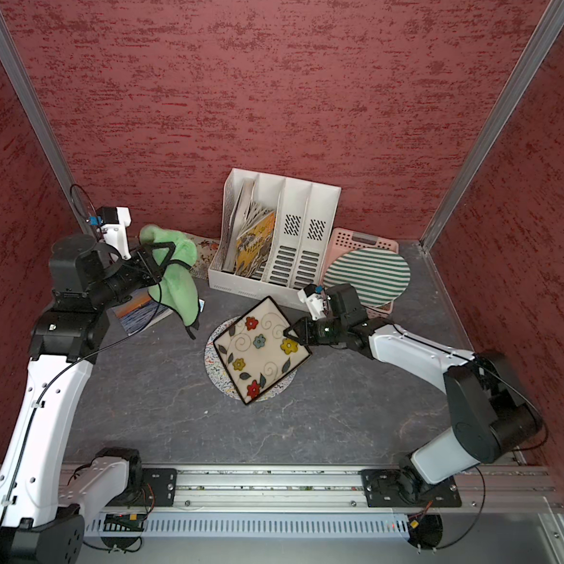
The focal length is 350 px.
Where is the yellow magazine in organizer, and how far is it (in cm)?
(251, 247), 101.1 cm
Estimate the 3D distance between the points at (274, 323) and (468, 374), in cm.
50.4
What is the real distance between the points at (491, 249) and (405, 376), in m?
0.424
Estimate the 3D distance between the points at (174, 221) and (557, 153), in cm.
102.9
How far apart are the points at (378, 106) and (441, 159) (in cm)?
27.5
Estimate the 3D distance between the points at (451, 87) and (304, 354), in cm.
75.5
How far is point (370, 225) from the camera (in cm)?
122.9
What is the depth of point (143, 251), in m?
0.557
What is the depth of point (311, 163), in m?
1.028
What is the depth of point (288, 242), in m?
1.207
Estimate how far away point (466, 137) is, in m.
0.971
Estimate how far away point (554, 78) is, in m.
0.760
